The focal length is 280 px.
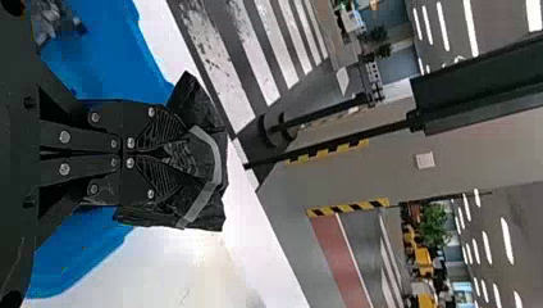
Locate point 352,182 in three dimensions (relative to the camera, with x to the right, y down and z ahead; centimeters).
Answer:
(73.6, 27.3, 252.2)

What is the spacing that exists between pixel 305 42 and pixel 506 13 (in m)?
2.81

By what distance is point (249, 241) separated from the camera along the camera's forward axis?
21.57 inches

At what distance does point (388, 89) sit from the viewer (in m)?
11.82

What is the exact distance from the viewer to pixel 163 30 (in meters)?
0.48

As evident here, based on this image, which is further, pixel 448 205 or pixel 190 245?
pixel 448 205

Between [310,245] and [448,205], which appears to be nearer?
[310,245]

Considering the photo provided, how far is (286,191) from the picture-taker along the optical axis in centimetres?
254.4

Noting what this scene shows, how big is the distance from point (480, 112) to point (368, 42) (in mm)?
11695

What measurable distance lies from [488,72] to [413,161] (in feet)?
3.51

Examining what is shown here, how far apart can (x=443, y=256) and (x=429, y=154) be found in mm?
9474

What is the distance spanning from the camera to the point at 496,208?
6446mm

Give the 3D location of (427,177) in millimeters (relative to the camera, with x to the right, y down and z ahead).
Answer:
(1290, 206, 2290)

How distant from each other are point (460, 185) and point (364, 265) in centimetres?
261.3

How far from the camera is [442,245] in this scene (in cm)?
956.3

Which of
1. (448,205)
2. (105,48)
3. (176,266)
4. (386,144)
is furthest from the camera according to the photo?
(448,205)

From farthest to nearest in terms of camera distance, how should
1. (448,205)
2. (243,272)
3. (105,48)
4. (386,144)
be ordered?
(448,205)
(386,144)
(243,272)
(105,48)

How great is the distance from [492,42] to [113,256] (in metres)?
5.95

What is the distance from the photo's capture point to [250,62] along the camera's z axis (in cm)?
253.9

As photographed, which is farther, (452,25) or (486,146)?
(452,25)

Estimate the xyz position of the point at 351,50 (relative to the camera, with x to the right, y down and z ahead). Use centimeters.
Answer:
(204.5, -262.5, 709.3)

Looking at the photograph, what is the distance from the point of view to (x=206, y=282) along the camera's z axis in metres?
0.43

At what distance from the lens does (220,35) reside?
2185 millimetres
